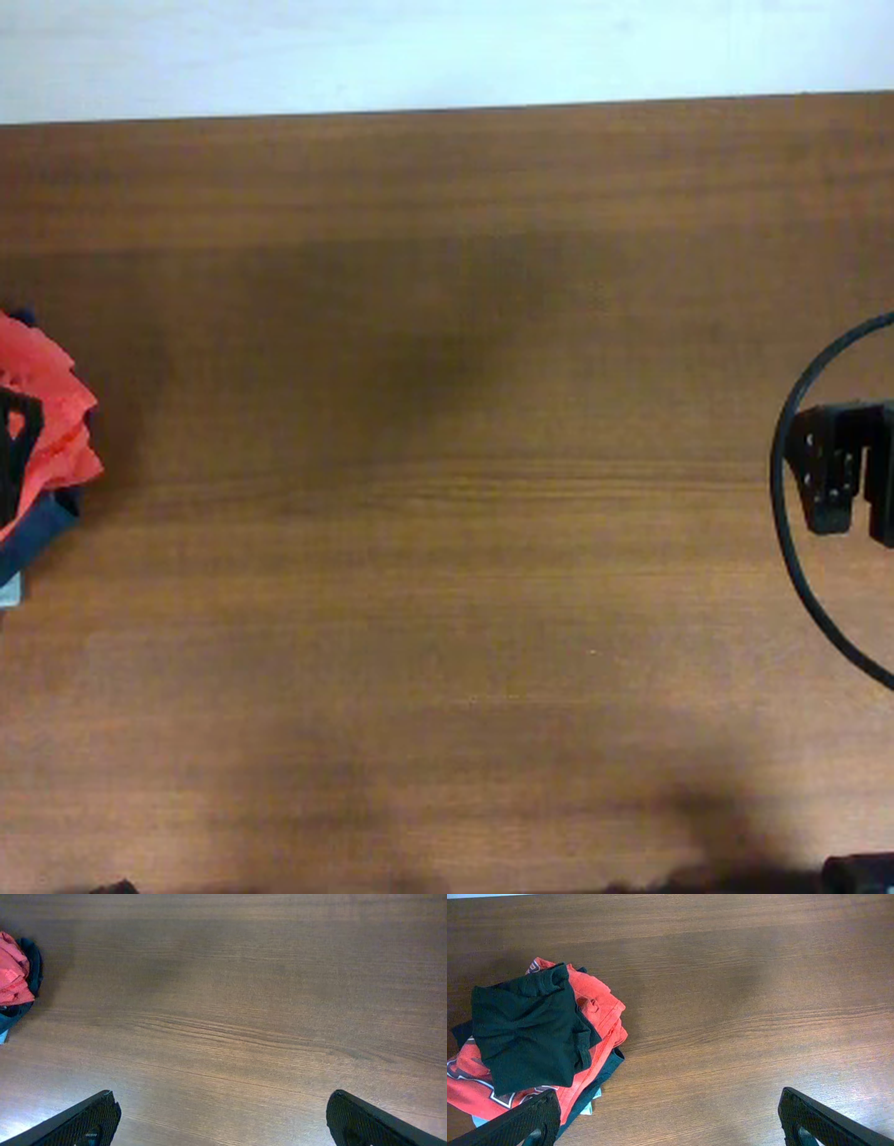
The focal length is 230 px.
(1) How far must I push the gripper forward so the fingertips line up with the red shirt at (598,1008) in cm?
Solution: Approximately 27.0 centimetres
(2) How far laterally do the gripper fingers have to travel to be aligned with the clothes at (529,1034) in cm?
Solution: Left: 19.8 centimetres
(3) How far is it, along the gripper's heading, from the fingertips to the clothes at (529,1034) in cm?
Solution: Approximately 20.3 centimetres
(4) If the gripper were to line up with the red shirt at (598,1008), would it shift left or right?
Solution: Left
